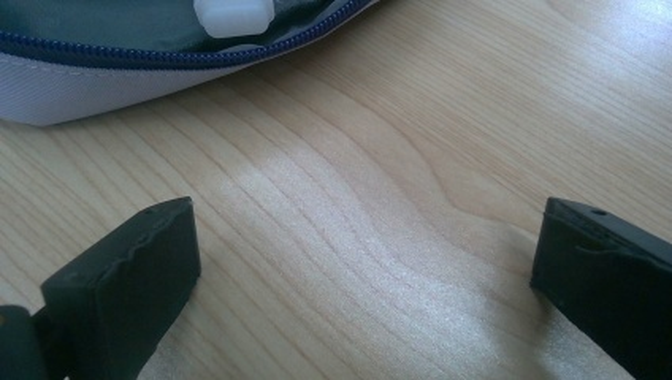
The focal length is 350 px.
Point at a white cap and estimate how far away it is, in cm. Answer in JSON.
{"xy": [233, 16], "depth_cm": 10.7}
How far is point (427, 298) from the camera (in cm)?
9.2
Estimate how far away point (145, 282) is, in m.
0.060
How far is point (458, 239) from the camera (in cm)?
10.0
